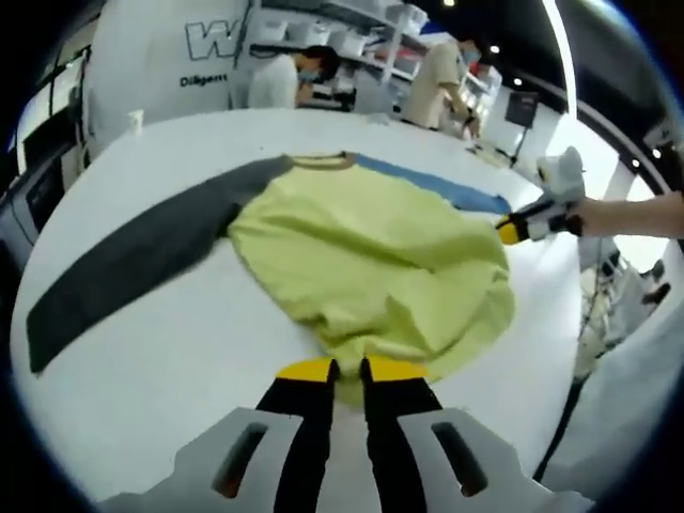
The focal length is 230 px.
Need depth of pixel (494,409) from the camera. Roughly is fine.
Maybe 11 cm.
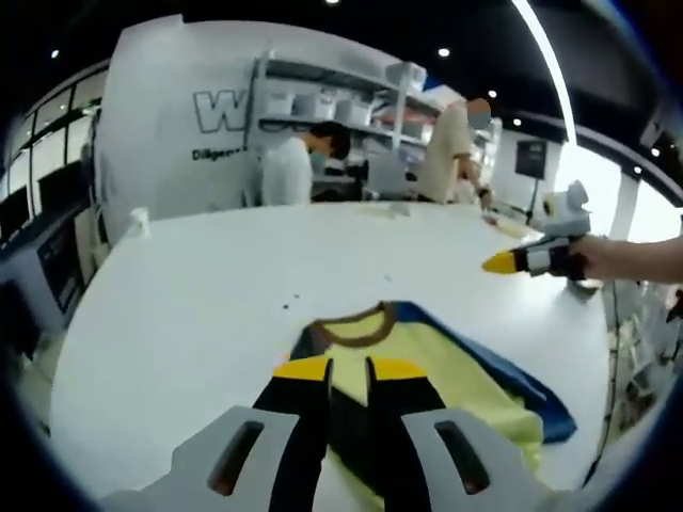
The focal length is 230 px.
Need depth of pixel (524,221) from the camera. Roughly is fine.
Maybe 162 cm.
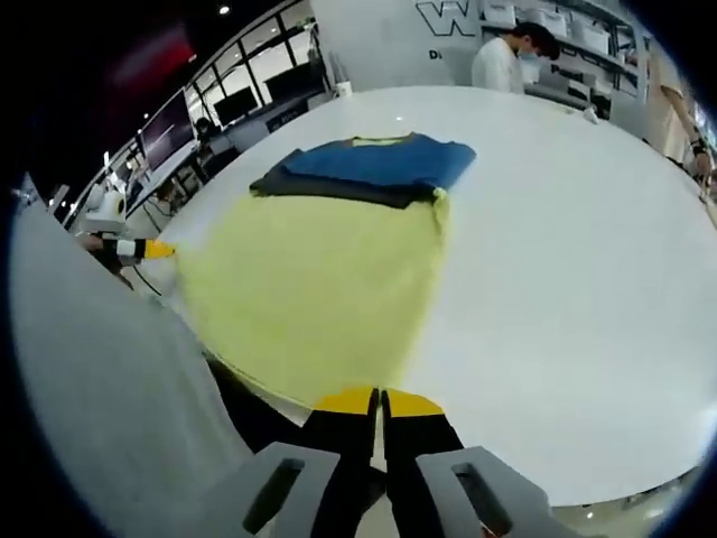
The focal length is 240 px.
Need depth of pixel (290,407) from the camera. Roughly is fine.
Maybe 15 cm.
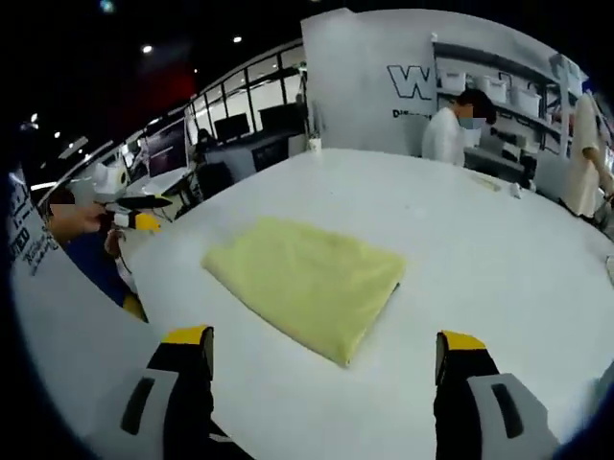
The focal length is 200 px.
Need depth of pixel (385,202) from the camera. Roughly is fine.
Maybe 55 cm.
